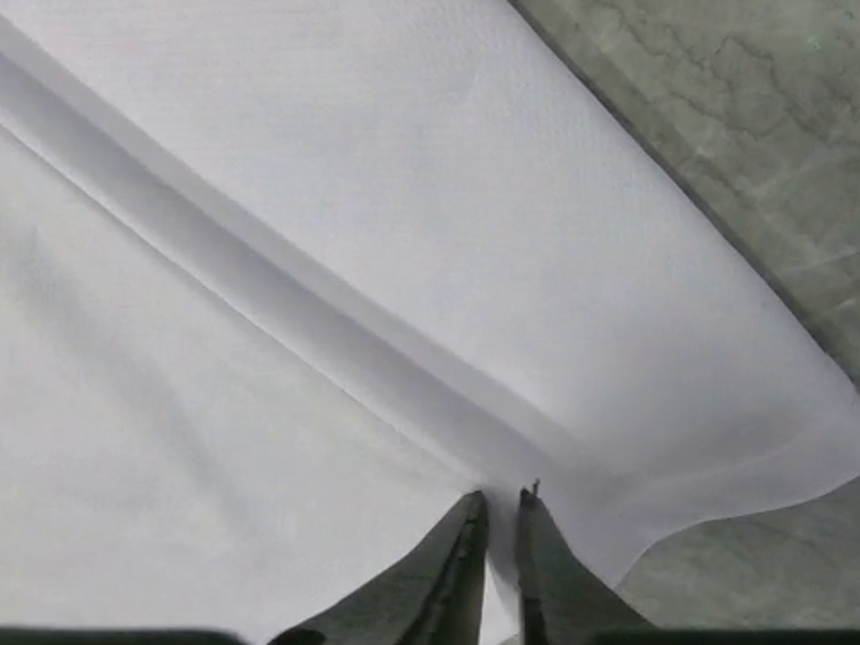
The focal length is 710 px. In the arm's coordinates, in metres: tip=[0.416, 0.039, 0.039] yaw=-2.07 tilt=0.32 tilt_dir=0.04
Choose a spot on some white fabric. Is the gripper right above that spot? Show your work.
White fabric: at (266, 221)
Spot straight below the gripper: (521, 442)
Offset right in the picture ≈ -0.054 m
Offset up in the picture ≈ 0.051 m
Picture right, in the arm's axes = (cos(yaw), sin(yaw)) = (cos(-2.07), sin(-2.07)) = (-0.479, -0.878)
Picture up, in the arm's axes = (-sin(yaw), cos(yaw)) = (0.878, -0.479)
Move = offset right * picture right + offset up * picture up = -0.054 * (-0.479, -0.878) + 0.051 * (0.878, -0.479) = (0.071, 0.023) m
Target = tip + move = (0.416, 0.039) + (0.071, 0.023) = (0.487, 0.062) m
Distance to move = sqrt(0.071^2 + 0.023^2) = 0.075 m
Lined up (within 0.02 m)? 0.075 >= 0.02, so no
